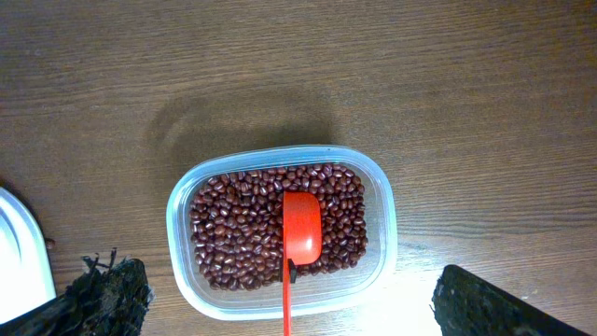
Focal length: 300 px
What distance is the container @ 324,292 from the robot's fingertips? 146 millimetres
What is the depth gap between the gripper fingertips and the scoop, along the approach direction only? 121 millimetres
How much do the fingers need to go left or right to get in line with the scoop? Right 4 millimetres
